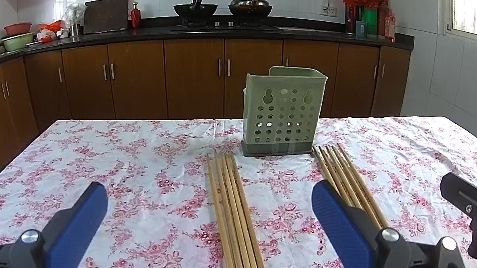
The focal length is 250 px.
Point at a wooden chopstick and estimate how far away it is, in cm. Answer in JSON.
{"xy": [235, 170], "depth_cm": 36.9}
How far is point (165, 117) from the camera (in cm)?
163.9
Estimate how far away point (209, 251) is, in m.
0.23
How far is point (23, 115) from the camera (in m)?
1.47
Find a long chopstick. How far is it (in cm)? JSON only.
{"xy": [217, 162], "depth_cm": 38.7}
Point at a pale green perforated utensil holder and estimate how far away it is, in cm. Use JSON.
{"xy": [282, 103], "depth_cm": 37.6}
